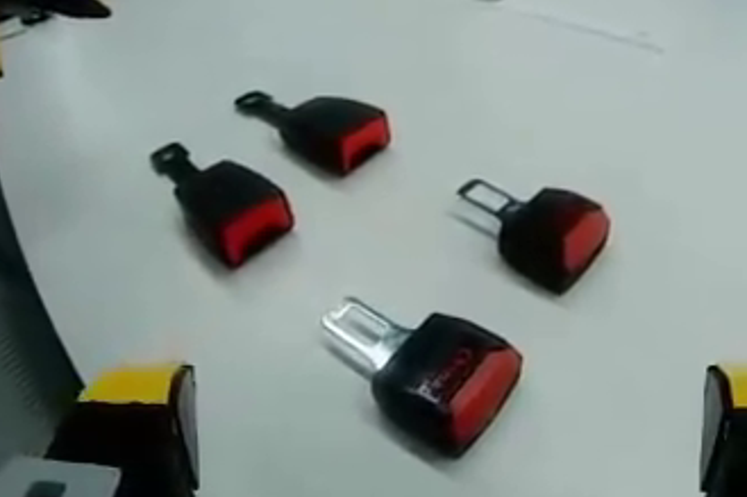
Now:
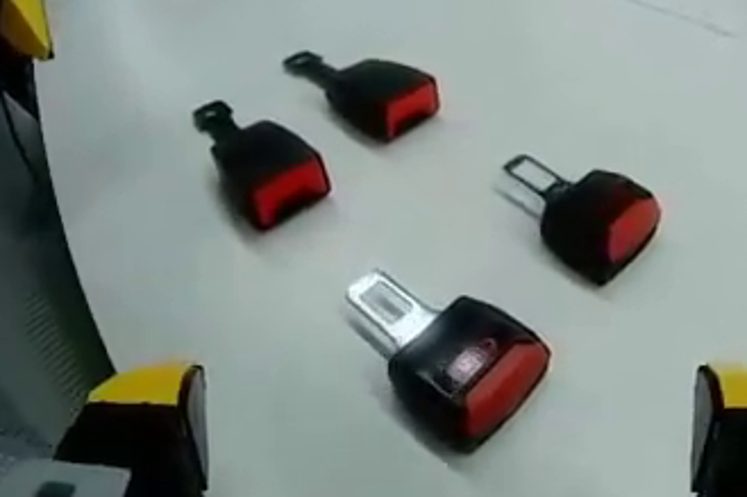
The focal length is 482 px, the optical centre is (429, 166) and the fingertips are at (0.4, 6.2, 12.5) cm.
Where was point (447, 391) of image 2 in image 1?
[432, 399]
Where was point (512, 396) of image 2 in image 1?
[491, 401]
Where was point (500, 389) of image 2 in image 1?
[480, 395]
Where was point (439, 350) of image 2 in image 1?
[418, 364]
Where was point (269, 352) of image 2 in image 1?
[251, 382]
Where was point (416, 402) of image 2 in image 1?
[401, 415]
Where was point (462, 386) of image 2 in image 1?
[444, 395]
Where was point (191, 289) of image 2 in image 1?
[167, 327]
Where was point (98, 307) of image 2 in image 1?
[73, 347]
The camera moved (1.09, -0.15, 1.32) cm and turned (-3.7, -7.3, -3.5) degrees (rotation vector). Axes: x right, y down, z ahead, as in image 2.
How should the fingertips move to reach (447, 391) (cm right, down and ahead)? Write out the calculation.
In image 1: (432, 399)
Lens distortion: too large to triangulate
Estimated depth ≈ 15.9 cm
Right of the camera ≈ 0.7 cm
Down from the camera ≈ 8.1 cm
Offset = (right, down, depth) - fingertips = (0.7, 8.1, 15.9) - (0.4, 6.2, 12.5) = (0.3, 1.9, 3.4) cm
Would the fingertips close on that exact spot? no
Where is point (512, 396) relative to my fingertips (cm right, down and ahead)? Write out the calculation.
In image 1: (491, 401)
Lens distortion: too large to triangulate
Estimated depth ≈ 16.5 cm
Right of the camera ≈ 3.1 cm
Down from the camera ≈ 8.7 cm
Offset = (right, down, depth) - fingertips = (3.1, 8.7, 16.5) - (0.4, 6.2, 12.5) = (2.7, 2.5, 4.0) cm
Would the fingertips close on that exact spot? no
